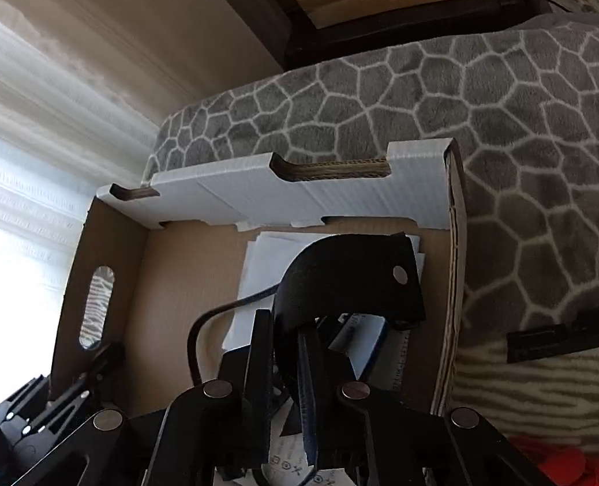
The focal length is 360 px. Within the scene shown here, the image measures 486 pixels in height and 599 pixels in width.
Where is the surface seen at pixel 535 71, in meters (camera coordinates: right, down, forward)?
(0.146, -0.102, 0.163)

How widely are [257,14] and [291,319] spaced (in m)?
0.612

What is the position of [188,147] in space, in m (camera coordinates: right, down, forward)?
(-0.099, -0.085, 0.301)

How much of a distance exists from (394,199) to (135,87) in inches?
11.94

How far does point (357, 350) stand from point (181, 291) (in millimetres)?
140

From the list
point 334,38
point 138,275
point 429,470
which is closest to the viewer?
point 429,470

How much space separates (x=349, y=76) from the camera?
23.2cm

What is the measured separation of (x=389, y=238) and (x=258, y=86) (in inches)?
7.95

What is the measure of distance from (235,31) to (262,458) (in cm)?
51.2

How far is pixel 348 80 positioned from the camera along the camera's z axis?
9.13 inches

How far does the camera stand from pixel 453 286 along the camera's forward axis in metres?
0.101

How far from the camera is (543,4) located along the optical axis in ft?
0.974

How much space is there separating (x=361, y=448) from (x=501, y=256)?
0.123 meters

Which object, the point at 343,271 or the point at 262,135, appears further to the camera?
the point at 262,135

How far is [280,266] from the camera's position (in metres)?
0.204

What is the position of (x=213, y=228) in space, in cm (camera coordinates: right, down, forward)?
(-6.1, -1.0, 24.7)

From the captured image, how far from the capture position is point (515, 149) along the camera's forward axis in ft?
0.528

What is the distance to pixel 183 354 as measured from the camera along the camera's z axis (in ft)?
0.738

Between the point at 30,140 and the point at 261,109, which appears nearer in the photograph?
the point at 261,109

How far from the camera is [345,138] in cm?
21.7

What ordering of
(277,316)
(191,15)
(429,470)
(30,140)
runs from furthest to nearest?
(191,15)
(30,140)
(277,316)
(429,470)

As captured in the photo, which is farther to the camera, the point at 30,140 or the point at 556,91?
the point at 30,140

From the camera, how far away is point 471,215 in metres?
0.165
